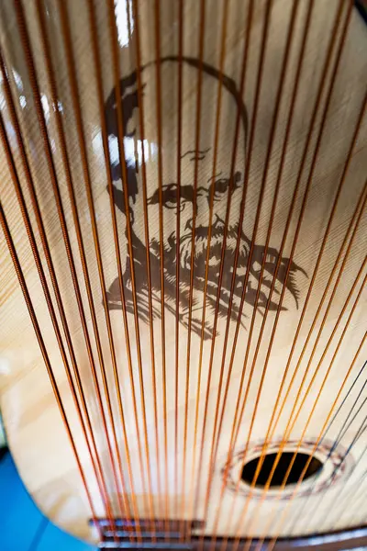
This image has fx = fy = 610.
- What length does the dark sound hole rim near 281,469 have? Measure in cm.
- That's around 6.6 centimeters.
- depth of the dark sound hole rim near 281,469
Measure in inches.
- The camera is 19.3 inches from the dark sound hole rim near 281,469.
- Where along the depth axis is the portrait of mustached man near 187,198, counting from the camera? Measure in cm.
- Roughly 31.2 centimeters from the viewpoint.
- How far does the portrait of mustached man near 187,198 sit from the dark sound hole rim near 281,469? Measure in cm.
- Roughly 27.6 centimeters in a straight line.
